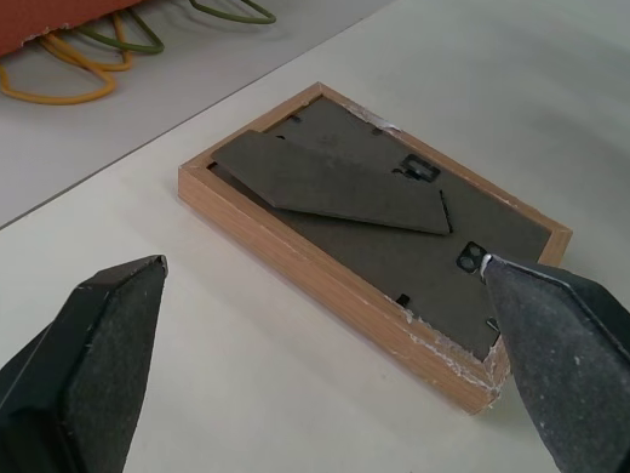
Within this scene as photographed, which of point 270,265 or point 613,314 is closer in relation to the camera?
point 613,314

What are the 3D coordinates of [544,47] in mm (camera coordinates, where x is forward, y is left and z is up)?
(443, -206, 170)

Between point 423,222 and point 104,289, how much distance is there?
0.176 metres

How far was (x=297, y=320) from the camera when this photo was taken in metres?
0.207

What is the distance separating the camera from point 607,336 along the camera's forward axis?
0.068 meters

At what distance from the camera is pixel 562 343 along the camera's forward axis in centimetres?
7.7

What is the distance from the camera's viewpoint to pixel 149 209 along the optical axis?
22.6 centimetres

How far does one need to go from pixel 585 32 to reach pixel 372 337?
0.443m

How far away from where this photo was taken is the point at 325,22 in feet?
1.255

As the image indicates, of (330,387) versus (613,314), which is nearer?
(613,314)

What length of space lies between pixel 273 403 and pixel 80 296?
0.404 feet

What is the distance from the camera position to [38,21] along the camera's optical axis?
258 millimetres

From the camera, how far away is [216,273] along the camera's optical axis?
21.2 cm

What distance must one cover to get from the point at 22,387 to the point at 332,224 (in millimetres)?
169

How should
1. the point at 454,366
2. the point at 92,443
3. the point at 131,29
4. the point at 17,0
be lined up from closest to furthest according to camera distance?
the point at 92,443 < the point at 454,366 < the point at 17,0 < the point at 131,29

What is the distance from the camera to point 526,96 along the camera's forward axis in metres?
0.377

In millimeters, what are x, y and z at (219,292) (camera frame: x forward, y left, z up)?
(207, 41, -25)

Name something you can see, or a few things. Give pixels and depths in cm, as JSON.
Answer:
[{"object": "box", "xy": [10, 5], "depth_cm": 24.0}]
